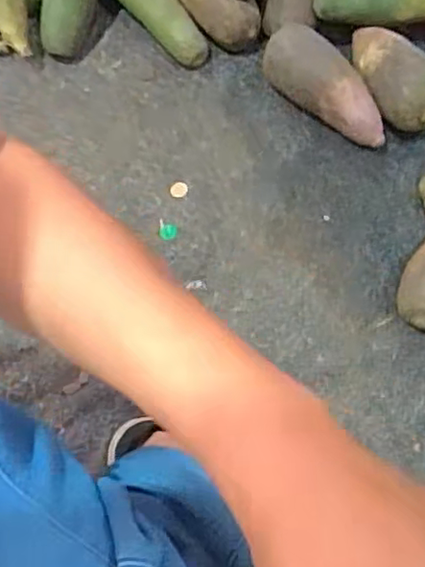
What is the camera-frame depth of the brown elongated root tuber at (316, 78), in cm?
71.7
